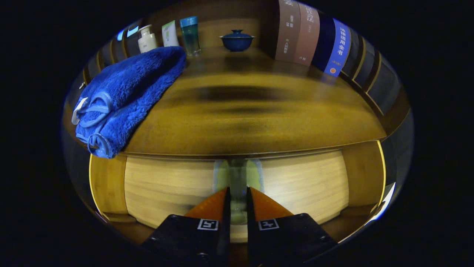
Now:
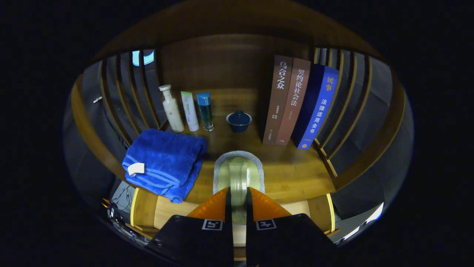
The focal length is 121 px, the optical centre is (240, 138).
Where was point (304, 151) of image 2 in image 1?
[334, 78]
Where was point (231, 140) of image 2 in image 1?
[226, 57]
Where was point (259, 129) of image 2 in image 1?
[266, 50]
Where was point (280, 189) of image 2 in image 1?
[331, 117]
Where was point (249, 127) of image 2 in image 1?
[252, 48]
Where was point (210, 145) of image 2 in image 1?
[193, 65]
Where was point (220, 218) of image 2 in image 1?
on the gripper
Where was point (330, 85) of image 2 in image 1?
out of view
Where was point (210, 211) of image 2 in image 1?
on the gripper
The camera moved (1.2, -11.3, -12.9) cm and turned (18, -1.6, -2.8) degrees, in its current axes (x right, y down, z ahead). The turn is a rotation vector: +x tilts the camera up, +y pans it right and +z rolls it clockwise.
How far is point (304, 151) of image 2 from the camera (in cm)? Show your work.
Match in image 1: (334, 78)
Lens distortion: too large to triangulate
Estimated depth ≈ 31.2 cm
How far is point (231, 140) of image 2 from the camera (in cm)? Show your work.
Match in image 1: (226, 57)
Lens distortion: too large to triangulate
Estimated depth ≈ 34.6 cm
